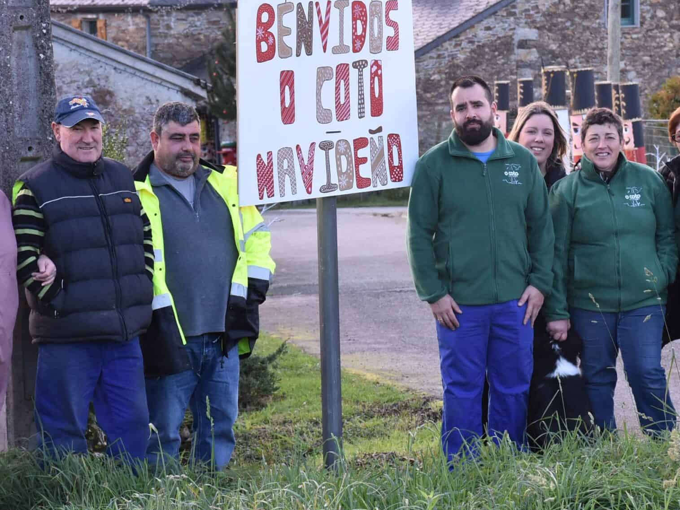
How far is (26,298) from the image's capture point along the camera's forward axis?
547cm

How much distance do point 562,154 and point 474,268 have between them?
1.22 m

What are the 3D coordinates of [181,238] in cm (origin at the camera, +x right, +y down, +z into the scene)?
(-74, -8, 544)

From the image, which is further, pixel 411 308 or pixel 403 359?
pixel 411 308

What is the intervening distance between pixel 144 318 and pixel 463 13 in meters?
30.2

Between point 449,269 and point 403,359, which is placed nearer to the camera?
point 449,269

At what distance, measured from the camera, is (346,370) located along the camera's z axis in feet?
30.9

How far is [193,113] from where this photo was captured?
544 centimetres

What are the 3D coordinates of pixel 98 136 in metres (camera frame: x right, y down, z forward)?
(-1.08, -0.53, 5.23)

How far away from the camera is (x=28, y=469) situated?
503cm

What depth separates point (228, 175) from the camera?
223 inches

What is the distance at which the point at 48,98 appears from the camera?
5860mm

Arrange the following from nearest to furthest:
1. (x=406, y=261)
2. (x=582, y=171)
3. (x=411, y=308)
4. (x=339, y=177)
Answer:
(x=339, y=177)
(x=582, y=171)
(x=411, y=308)
(x=406, y=261)

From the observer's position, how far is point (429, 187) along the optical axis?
549cm

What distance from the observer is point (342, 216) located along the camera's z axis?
2495 cm

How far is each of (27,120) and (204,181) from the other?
984 mm

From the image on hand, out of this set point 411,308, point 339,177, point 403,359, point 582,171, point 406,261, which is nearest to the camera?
point 339,177

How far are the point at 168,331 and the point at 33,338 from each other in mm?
601

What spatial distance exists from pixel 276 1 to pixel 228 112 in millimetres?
27710

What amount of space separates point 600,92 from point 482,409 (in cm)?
1071

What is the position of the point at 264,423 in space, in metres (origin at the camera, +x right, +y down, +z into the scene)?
(-0.49, 1.09, 7.57)

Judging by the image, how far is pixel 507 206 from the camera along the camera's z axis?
5.52 metres

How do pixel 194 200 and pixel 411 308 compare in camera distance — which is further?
pixel 411 308
